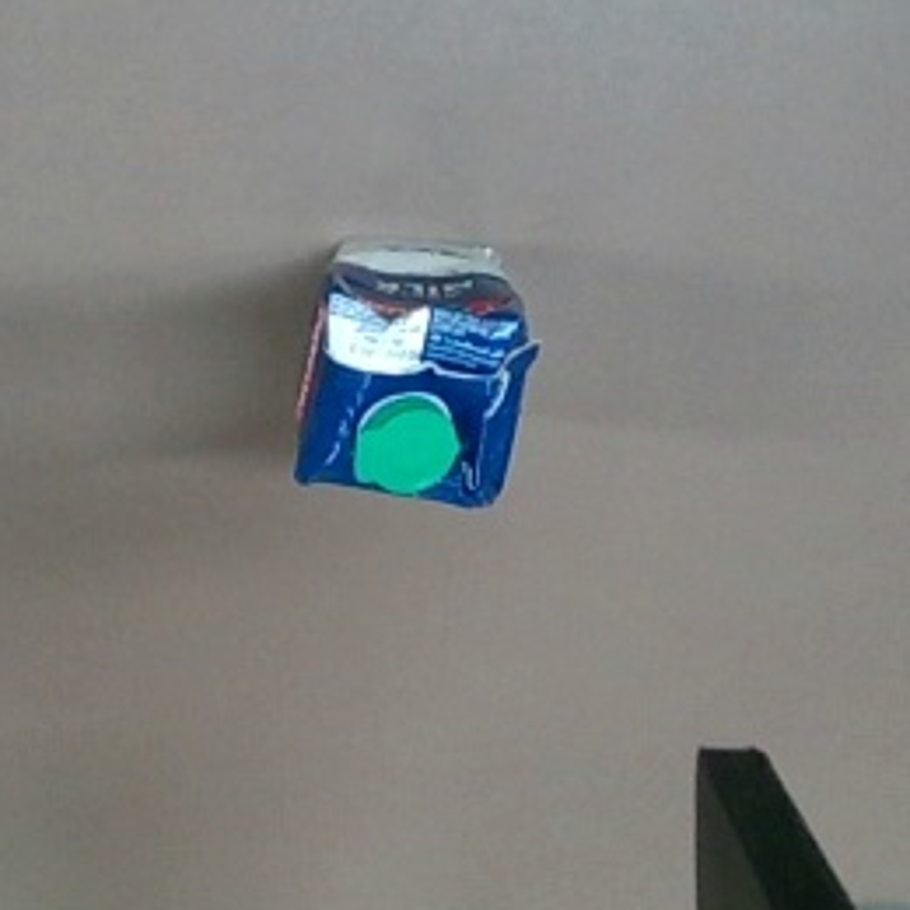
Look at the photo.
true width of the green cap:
1.3 inches
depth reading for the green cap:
17.0 inches
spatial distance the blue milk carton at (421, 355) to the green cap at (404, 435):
1.0 inches
